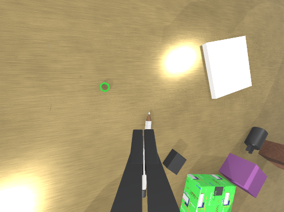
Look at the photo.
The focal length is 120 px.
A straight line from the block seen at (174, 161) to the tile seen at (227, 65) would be 21.3cm long.
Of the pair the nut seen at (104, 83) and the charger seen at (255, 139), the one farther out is the charger.
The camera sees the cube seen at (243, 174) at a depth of 22.1cm.
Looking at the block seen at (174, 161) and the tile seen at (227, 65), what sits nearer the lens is the block.
